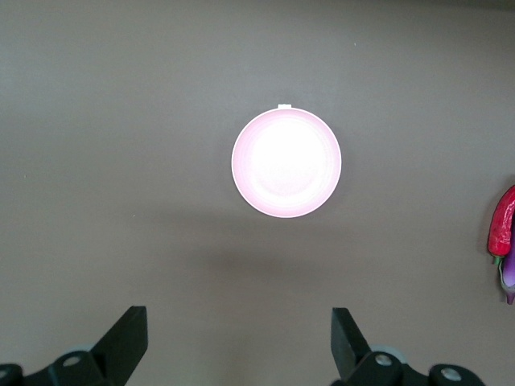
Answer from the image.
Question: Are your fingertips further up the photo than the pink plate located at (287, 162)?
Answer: no

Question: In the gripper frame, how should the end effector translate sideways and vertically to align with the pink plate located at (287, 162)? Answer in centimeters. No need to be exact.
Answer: right 6 cm / up 9 cm

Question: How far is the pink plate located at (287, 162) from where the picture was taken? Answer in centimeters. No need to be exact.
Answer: 58 cm

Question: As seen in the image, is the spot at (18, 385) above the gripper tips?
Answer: no

